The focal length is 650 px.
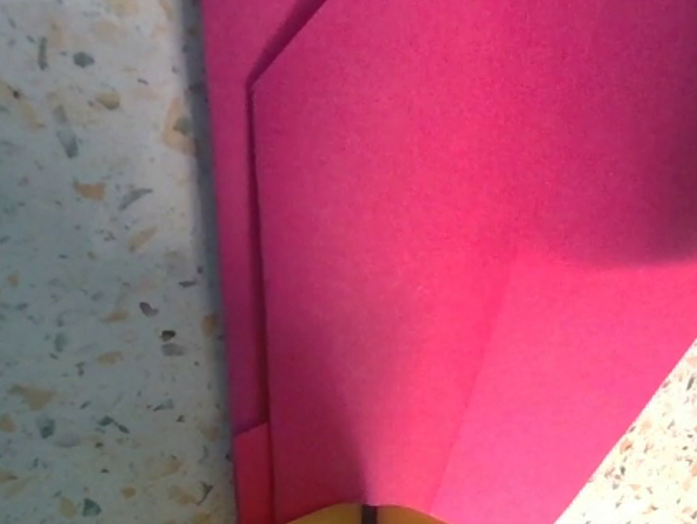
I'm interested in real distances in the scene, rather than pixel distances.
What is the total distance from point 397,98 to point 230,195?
0.02 metres

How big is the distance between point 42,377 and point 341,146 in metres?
0.04

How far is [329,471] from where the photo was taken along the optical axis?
0.09 m

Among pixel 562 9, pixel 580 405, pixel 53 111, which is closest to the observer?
pixel 53 111

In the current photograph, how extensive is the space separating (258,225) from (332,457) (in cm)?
3.4

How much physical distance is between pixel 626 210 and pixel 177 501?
0.270 feet

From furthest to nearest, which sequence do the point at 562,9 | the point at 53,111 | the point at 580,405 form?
the point at 580,405, the point at 562,9, the point at 53,111

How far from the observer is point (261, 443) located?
8.5cm

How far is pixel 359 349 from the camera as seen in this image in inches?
3.42

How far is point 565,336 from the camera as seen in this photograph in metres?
0.10

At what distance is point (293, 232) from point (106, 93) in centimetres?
2.6

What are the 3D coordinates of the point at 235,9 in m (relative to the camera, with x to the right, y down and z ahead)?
(-0.012, -0.028, 0.073)

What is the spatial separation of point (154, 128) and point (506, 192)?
0.160ft

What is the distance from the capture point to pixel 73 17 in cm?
6.8

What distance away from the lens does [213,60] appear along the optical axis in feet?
0.24

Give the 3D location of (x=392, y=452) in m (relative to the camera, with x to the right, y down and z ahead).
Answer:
(0.006, 0.028, 0.093)

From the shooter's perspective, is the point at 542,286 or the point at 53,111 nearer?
the point at 53,111

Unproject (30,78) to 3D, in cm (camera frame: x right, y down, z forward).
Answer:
(-3.2, -1.9, 6.7)

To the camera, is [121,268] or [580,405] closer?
[121,268]

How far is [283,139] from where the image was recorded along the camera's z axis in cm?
7.7

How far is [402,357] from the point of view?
9.0 cm

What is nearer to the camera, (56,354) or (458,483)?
(56,354)

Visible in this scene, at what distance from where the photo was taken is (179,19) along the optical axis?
7.2 cm
